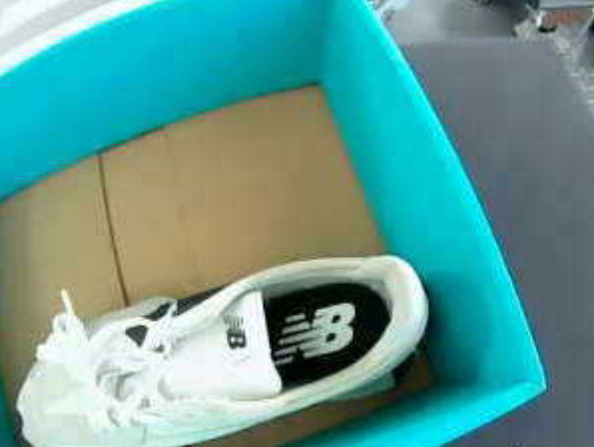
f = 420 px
The surface at (80, 238) is at a depth of 32.7 cm.
The estimated distance from the surface at (130, 224) to the surface at (431, 442) is 28.0 cm.
As for the surface at (60, 396) and the surface at (96, 202), the farther away is the surface at (96, 202).
